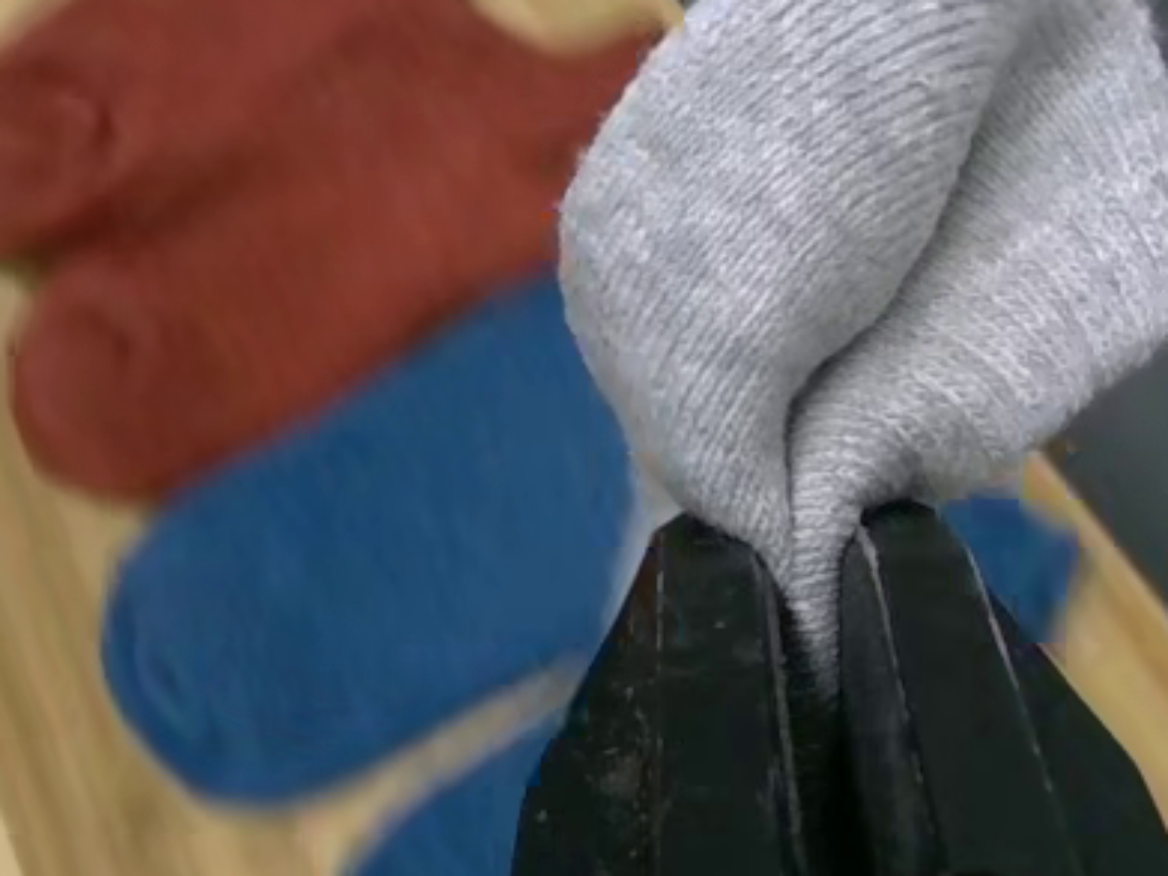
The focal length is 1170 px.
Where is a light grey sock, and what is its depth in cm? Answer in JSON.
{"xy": [909, 210], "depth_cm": 8.5}
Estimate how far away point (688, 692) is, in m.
0.07
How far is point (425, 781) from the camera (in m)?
0.26
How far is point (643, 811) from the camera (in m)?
0.06
